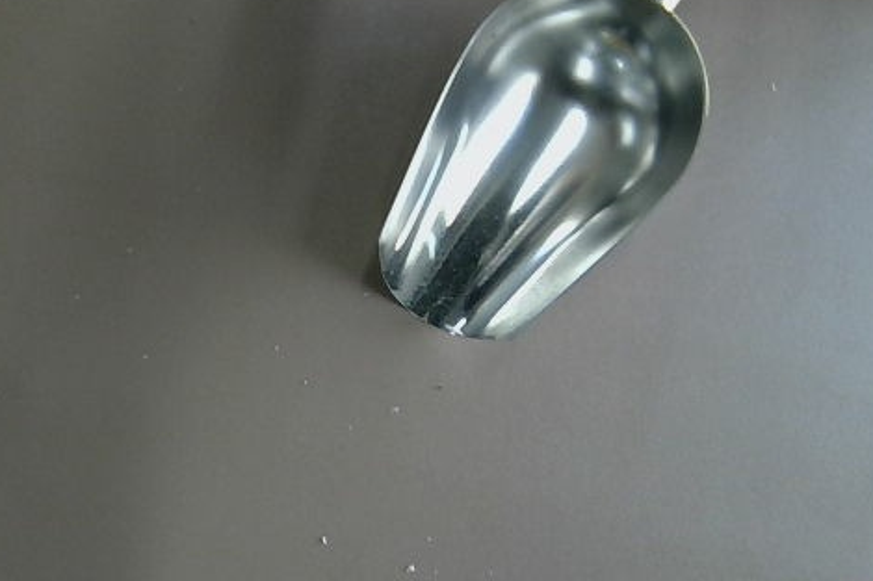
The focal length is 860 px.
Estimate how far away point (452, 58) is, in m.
0.36
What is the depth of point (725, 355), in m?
0.38
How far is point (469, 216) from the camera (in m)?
0.34
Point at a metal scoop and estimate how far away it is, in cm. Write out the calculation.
Position in the image: (563, 129)
Edge pixels: (464, 51), (687, 157)
Size in the image = sqrt((687 - 464)^2 + (157 - 51)^2) = 247 px
Physical size ≈ 9.7 cm
Distance from the camera = focal length * physical size / size in the image = 860 * 9.7 / 247 = 33.8 cm
